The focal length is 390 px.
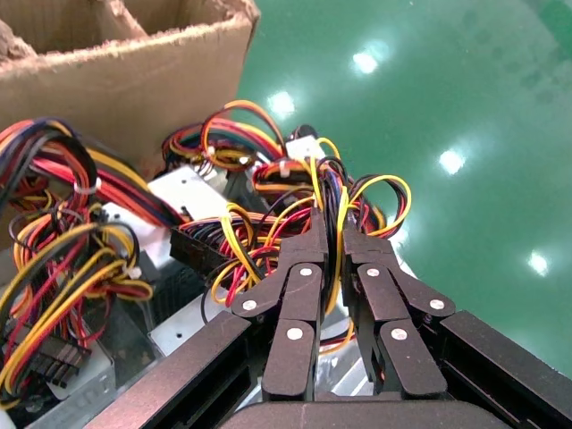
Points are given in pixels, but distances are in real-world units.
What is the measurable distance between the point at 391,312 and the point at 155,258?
7.33 inches

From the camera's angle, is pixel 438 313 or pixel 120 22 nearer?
pixel 438 313

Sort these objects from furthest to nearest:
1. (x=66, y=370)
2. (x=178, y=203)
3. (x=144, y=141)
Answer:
(x=144, y=141) > (x=178, y=203) > (x=66, y=370)

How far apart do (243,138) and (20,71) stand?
0.470 feet

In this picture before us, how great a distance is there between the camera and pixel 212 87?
375mm

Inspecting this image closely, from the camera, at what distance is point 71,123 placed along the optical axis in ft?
0.974

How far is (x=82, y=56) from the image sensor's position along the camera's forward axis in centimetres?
26.3

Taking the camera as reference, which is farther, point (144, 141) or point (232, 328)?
point (144, 141)

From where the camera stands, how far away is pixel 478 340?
0.085 metres

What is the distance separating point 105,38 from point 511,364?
379 mm

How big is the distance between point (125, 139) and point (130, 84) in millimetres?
62

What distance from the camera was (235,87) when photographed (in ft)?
1.310

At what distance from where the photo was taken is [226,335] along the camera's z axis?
90 millimetres

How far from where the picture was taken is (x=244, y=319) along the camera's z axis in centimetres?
9.6

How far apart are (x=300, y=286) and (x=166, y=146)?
24.9cm

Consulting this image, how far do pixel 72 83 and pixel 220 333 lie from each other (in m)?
0.249

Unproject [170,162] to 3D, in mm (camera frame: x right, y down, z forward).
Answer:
(-95, -43, 326)

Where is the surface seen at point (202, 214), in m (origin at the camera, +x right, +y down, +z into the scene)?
(-0.059, 0.000, 0.281)

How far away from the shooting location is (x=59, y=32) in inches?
13.23

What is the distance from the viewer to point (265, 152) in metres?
0.301

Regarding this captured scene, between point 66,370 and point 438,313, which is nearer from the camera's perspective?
point 438,313

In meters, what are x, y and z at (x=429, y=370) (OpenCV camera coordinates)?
(0.029, 0.032, 0.077)

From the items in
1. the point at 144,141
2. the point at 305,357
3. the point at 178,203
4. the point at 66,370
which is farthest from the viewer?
the point at 144,141
